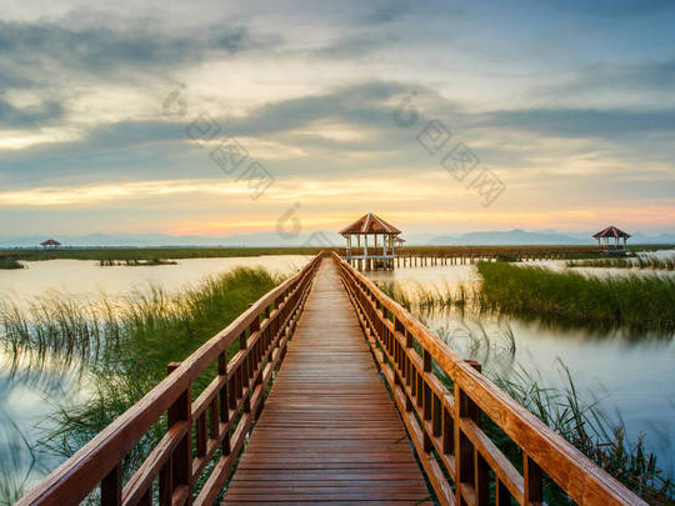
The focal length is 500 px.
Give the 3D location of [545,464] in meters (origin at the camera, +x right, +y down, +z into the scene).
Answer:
(0.65, 0.67, 1.58)

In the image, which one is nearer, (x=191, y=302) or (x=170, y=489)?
(x=170, y=489)

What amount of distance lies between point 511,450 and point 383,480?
6.77 feet

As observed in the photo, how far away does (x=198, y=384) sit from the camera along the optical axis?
6.41 meters

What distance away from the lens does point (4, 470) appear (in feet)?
17.9

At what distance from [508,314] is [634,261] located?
103 ft

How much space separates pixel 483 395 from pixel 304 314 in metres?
9.82

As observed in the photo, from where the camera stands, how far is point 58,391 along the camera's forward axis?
29.3 feet

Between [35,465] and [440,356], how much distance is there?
216 inches

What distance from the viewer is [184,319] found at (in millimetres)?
11011

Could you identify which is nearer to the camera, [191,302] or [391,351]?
[391,351]

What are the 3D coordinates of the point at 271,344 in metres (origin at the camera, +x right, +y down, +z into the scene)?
(-0.79, 1.10, 5.98)

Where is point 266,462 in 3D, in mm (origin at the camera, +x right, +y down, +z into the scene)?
(-522, 1552, 3662)

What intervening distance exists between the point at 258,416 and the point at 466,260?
5504cm

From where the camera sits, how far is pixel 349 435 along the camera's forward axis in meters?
4.22

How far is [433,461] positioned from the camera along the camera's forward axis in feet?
10.7

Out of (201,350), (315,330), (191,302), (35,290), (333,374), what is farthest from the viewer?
(35,290)

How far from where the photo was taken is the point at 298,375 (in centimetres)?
630

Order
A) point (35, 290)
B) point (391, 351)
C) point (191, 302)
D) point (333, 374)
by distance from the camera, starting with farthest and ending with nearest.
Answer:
1. point (35, 290)
2. point (191, 302)
3. point (333, 374)
4. point (391, 351)

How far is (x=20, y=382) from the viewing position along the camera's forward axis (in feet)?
31.6

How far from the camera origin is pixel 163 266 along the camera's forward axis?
47397 mm

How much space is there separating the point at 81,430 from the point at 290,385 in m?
2.56

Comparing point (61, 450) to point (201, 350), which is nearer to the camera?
point (201, 350)
